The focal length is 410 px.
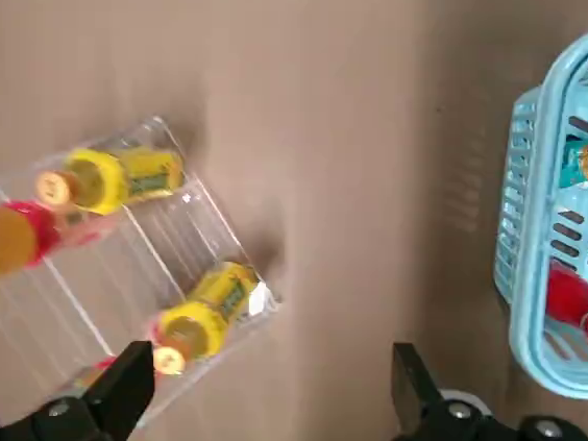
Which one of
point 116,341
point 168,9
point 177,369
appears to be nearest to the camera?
point 177,369

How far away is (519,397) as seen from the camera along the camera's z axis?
1.846ft

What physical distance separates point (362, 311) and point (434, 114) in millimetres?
281

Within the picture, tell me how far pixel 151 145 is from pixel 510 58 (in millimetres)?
472

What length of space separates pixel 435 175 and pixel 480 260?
0.129 metres

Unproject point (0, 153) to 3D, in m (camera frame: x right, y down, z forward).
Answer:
(-0.439, -0.100, 0.602)

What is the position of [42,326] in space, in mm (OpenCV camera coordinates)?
(-406, 172, 652)

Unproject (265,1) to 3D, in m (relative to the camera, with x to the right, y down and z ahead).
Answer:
(-0.036, -0.278, 0.508)

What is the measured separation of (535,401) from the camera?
22.08 inches

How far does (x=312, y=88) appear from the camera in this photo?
52.1cm

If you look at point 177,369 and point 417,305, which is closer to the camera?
point 177,369

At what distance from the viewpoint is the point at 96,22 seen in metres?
0.543

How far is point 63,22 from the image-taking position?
550 millimetres

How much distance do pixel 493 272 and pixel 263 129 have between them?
1.184 feet

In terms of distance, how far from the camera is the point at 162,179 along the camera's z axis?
50.6cm

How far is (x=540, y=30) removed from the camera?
0.471 metres

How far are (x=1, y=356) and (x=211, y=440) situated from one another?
0.378 meters

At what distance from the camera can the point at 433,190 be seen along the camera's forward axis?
0.524 m

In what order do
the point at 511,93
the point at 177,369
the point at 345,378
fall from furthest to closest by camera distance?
1. the point at 345,378
2. the point at 511,93
3. the point at 177,369

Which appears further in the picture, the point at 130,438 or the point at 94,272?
the point at 130,438

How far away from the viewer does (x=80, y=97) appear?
22.34 inches

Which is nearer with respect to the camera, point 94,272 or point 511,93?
point 511,93

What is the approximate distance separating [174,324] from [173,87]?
319mm
